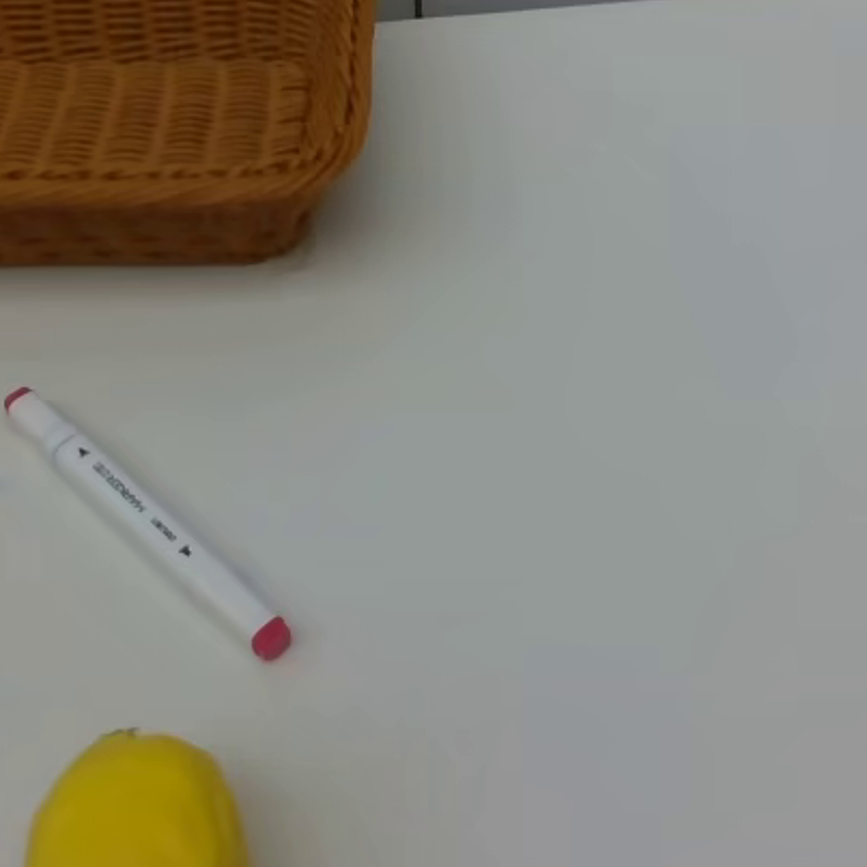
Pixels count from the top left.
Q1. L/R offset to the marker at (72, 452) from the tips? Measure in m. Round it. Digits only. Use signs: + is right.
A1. -0.11

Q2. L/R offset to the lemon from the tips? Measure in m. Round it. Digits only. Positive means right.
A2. -0.07

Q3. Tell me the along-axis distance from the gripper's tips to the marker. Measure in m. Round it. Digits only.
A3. 0.31

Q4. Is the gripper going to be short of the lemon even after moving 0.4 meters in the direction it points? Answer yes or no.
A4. No

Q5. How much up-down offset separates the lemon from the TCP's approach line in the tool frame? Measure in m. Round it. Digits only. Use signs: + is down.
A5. +0.16

